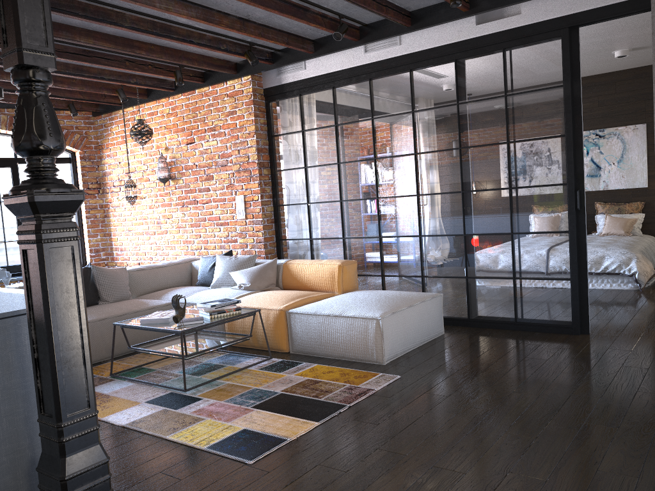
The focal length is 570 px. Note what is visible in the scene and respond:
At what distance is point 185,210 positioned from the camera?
6797 millimetres

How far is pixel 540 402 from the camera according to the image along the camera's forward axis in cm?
310

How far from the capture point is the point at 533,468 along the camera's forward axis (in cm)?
237

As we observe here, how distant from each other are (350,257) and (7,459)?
12.9ft

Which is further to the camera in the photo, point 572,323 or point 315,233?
point 315,233

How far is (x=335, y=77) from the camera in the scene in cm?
555

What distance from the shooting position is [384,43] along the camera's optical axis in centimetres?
528

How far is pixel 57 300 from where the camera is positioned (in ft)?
6.38

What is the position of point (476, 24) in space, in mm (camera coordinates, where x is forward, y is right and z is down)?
(4679, 1227, -1853)

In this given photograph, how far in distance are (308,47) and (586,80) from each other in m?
4.78

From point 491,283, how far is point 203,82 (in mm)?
3799

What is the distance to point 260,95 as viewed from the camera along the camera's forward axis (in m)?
6.06

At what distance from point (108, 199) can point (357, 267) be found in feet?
13.0

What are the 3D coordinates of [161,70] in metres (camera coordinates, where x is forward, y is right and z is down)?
(5.85, -1.71, -1.84)

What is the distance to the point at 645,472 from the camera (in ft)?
7.46

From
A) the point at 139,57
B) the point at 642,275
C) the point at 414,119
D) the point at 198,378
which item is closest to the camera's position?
the point at 198,378

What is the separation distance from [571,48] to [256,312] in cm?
313

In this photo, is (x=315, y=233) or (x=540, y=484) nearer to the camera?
(x=540, y=484)

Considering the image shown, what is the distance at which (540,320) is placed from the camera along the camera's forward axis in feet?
15.2

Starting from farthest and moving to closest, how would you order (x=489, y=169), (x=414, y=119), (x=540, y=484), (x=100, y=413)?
1. (x=414, y=119)
2. (x=489, y=169)
3. (x=100, y=413)
4. (x=540, y=484)

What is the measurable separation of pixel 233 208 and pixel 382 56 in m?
2.32

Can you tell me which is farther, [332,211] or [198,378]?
[332,211]

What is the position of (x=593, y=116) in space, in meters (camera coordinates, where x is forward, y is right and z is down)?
(8.08, 3.80, -1.89)
